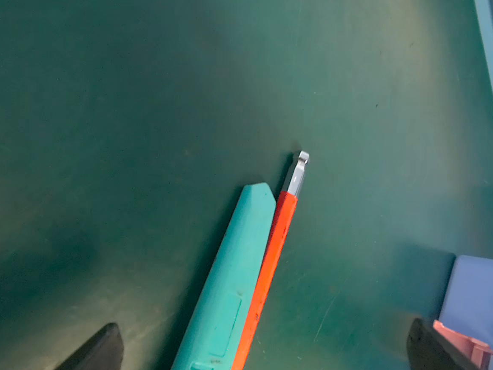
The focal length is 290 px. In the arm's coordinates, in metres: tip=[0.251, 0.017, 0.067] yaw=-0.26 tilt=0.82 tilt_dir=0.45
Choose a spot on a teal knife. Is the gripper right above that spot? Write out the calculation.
Teal knife: pixel (229, 286)
Where the gripper would land: (188, 280)
Offset right in the image ≈ 0.014 m
Offset up in the image ≈ -0.002 m
Image right, in the arm's axes = (cos(yaw), sin(yaw)) = (cos(-0.26), sin(-0.26)) = (0.966, -0.257)
Image up, in the arm's axes = (-sin(yaw), cos(yaw)) = (0.257, 0.966)
Move = offset right × image right + offset up × image up = 0.014 × (0.966, -0.257) + (-0.002) × (0.257, 0.966) = (0.013, -0.006) m
Target = tip + move = (0.251, 0.017) + (0.013, -0.006) = (0.264, 0.011) m
Distance to move = √(0.013² + (-0.006)²) = 0.014 m
Lined up (within 0.02 m)? 0.014 < 0.02, so yes
